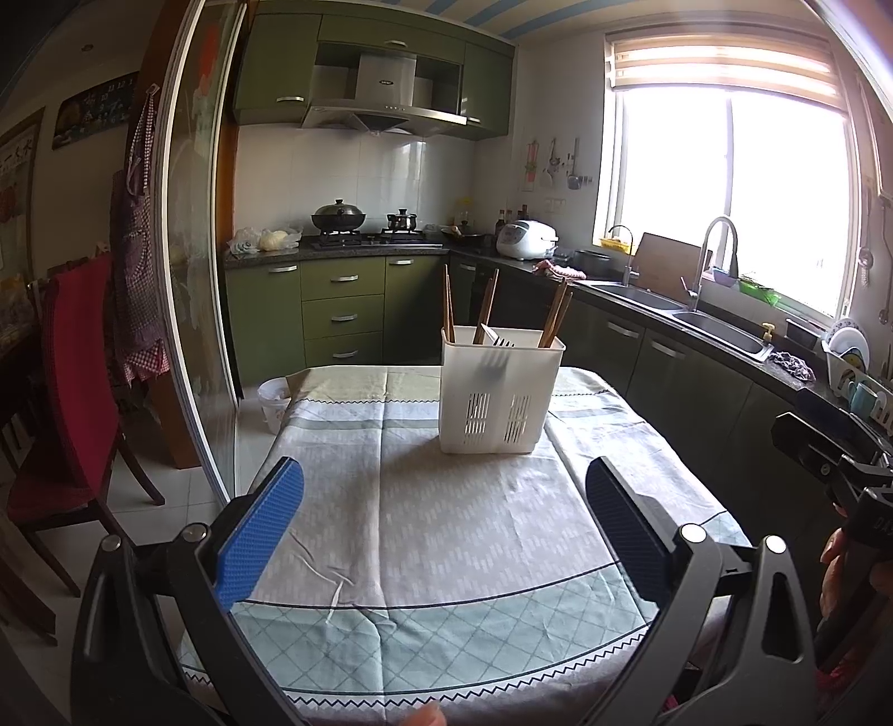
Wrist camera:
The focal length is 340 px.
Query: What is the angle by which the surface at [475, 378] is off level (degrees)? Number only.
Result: 88
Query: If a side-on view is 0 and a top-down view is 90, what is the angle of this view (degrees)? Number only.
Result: 25
